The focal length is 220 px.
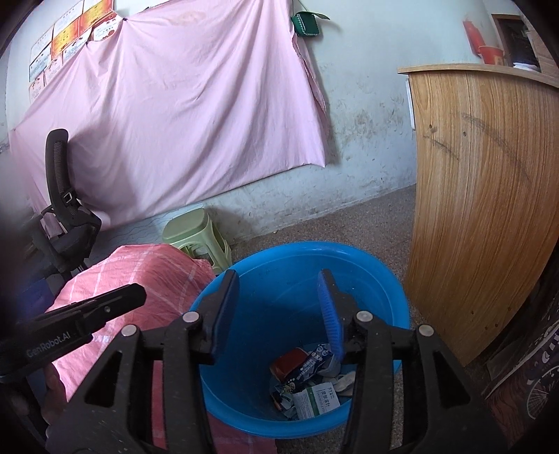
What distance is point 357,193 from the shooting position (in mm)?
1190

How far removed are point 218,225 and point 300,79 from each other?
0.833 meters

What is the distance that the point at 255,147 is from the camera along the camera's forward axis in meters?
0.937

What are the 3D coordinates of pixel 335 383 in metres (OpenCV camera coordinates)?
(0.111, 0.301, 0.306)

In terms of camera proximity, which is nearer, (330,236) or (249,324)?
(249,324)

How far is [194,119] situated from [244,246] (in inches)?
27.39

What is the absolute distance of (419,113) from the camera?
33.6 cm

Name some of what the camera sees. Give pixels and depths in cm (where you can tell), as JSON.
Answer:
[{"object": "black office chair", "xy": [63, 217]}, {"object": "basin", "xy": [297, 246], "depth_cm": 31.5}]

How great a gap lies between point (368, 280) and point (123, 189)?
111.4 centimetres

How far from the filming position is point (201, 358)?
5.8 cm

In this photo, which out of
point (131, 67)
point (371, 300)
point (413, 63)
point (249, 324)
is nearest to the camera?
point (371, 300)

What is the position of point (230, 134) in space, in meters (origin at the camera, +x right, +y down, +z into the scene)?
(-0.203, -0.390, 0.877)

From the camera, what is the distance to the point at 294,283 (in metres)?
0.325

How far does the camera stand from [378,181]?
3.862 feet

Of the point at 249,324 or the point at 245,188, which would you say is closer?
the point at 249,324

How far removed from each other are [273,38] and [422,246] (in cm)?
98.8

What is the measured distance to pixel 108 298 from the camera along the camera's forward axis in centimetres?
10.4

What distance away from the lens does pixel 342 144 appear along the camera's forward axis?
1040mm
